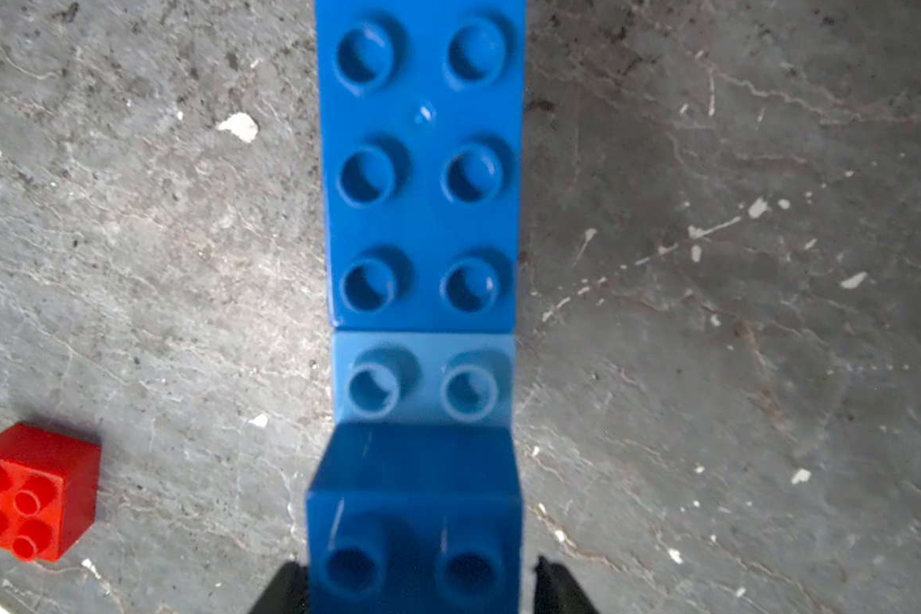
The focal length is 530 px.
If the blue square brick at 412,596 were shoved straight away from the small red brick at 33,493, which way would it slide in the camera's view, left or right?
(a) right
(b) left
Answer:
(a)
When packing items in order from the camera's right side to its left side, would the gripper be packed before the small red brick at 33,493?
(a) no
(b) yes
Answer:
(b)
